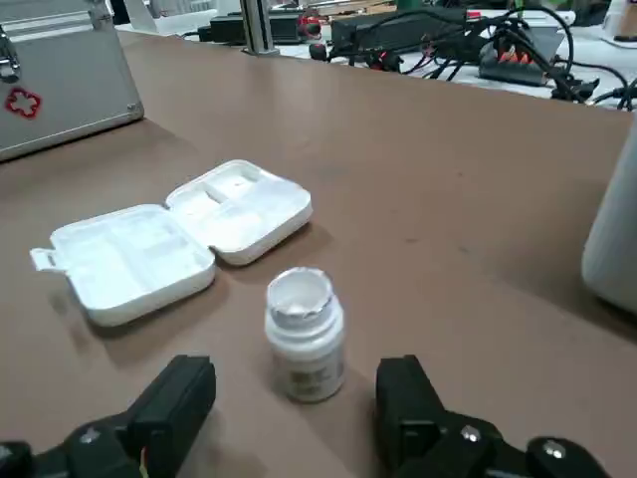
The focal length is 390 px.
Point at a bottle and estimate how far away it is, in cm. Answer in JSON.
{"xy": [304, 311], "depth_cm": 14.6}
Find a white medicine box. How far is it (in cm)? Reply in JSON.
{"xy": [131, 261], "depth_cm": 24.1}
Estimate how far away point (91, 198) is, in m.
0.35
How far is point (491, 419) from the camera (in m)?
0.16
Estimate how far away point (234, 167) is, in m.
0.32
